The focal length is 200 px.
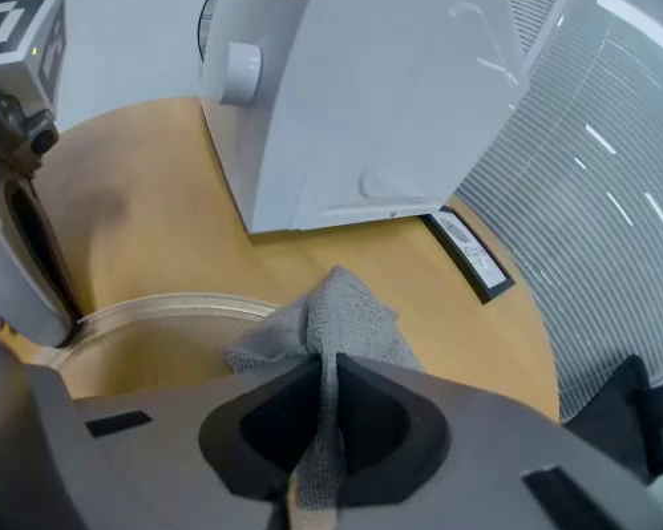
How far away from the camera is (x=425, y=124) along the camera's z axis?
0.13m

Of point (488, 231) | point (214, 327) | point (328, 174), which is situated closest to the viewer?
point (214, 327)

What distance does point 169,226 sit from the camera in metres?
0.14

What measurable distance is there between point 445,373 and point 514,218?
25.50 inches

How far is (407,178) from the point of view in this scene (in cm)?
17.9

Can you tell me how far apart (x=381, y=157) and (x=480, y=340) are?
0.21 metres

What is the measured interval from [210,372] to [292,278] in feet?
0.28

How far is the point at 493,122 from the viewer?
0.17 m

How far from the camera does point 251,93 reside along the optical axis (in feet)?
0.27

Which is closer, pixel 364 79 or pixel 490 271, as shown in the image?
pixel 364 79

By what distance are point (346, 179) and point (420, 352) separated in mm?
148

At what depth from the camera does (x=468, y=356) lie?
165 millimetres

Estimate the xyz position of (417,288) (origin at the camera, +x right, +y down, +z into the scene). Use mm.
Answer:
(89, 25, 197)

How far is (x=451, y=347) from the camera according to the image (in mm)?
166

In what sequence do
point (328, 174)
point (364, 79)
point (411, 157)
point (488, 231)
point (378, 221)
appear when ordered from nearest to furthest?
point (364, 79) < point (328, 174) < point (411, 157) < point (378, 221) < point (488, 231)

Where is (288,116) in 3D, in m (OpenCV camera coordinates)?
(-0.020, -0.071, 0.081)

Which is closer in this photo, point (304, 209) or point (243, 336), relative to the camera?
point (243, 336)

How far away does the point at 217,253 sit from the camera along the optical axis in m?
0.14

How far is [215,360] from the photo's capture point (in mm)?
95

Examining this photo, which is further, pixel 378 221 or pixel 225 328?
pixel 378 221

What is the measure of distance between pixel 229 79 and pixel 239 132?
0.147 ft

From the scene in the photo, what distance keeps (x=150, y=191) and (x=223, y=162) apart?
0.258 ft

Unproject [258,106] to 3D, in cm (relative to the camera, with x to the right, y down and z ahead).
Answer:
(-3.8, -8.3, 8.5)
